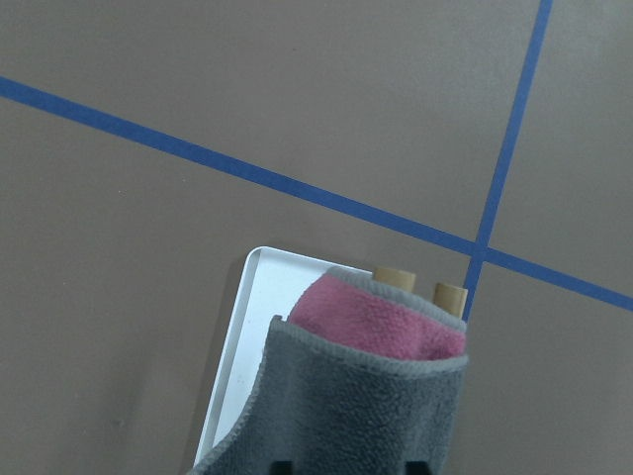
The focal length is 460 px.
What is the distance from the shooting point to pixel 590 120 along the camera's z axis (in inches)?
13.62

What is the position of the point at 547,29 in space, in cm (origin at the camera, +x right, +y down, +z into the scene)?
(16.9, -15.4, 33.5)

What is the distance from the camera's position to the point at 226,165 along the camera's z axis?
0.902 ft

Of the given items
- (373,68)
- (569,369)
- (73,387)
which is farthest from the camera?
(569,369)

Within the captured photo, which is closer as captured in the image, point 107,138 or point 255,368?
point 107,138

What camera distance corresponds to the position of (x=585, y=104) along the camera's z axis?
0.344 m

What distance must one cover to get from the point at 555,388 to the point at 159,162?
1.037 feet

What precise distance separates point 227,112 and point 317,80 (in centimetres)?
6.1

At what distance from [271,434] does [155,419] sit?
0.509ft

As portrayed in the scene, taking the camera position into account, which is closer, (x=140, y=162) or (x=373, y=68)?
(x=140, y=162)

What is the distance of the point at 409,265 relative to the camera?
12.08 inches

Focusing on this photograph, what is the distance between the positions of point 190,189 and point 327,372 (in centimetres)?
17.5

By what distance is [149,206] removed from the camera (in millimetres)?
263

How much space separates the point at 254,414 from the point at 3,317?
0.591ft

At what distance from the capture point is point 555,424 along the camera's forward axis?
33.8 cm

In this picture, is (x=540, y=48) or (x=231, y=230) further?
(x=540, y=48)

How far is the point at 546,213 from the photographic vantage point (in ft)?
1.101

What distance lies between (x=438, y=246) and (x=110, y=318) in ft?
0.688

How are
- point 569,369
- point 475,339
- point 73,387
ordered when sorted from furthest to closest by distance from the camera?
1. point 569,369
2. point 475,339
3. point 73,387

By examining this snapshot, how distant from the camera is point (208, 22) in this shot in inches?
10.70

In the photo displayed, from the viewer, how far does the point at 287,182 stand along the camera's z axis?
285 mm

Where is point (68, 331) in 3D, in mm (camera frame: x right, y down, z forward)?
(-136, 50, 253)

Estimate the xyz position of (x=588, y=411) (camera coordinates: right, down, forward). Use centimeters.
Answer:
(20.6, 12.9, 34.6)
